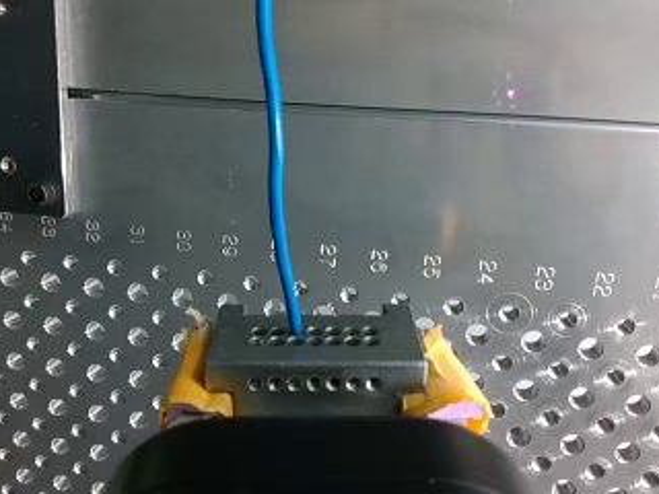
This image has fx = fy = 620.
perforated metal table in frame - yes
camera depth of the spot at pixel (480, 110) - 0.22 m
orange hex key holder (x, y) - orange hex key holder not found
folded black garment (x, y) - folded black garment not found
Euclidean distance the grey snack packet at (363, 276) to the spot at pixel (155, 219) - can't see any grey snack packet
